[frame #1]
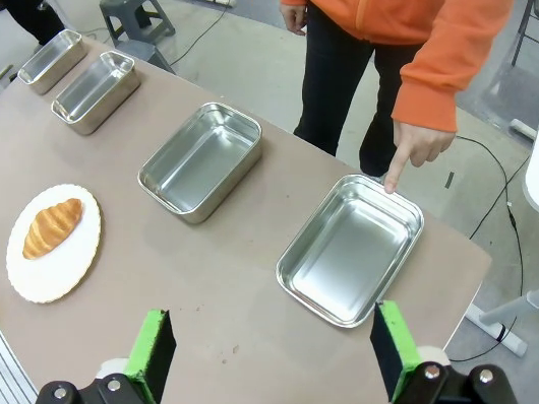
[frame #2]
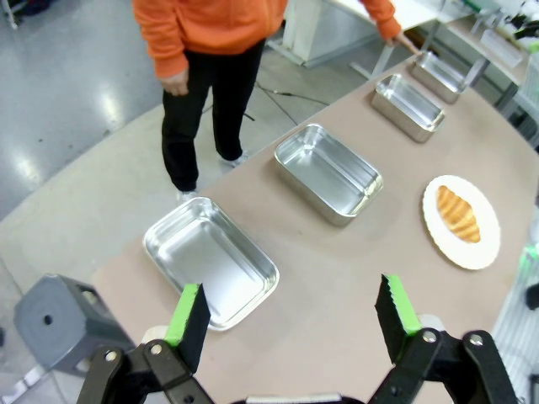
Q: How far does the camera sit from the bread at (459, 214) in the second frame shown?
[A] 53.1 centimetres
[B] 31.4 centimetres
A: A
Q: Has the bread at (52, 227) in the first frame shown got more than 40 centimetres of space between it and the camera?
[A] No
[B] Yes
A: B
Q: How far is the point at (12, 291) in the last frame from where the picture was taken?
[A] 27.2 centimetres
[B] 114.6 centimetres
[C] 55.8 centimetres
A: B
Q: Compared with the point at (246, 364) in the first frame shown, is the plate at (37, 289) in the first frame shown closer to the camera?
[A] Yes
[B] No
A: B
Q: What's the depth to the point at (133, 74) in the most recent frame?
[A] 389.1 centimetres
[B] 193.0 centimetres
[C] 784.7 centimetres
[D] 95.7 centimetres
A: B
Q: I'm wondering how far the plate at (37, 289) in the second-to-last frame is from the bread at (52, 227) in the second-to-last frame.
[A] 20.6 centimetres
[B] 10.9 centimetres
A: B
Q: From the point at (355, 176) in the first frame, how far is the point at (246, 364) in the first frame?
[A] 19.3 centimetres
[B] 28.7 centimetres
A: B
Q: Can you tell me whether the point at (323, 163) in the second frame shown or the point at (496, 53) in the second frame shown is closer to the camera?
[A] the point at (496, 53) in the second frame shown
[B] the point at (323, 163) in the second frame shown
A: B
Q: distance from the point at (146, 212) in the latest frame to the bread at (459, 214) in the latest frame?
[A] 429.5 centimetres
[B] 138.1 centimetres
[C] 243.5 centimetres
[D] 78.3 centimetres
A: B
